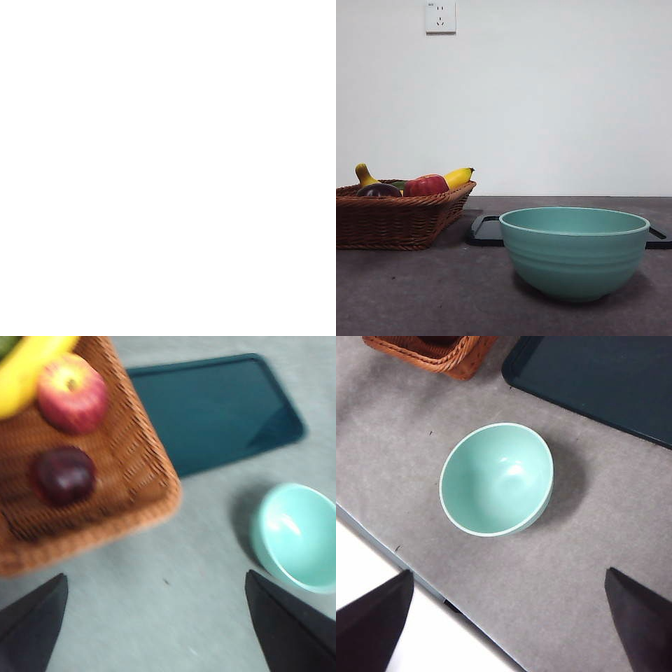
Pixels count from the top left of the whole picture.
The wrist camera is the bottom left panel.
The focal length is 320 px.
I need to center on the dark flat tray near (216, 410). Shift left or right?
right
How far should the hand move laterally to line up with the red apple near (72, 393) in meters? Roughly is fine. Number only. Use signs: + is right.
-0.08
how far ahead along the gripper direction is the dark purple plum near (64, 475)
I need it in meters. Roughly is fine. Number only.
0.17
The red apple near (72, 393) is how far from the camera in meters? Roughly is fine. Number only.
0.30
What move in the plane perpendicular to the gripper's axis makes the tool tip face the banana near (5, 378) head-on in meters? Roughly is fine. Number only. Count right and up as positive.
[-0.15, 0.08]
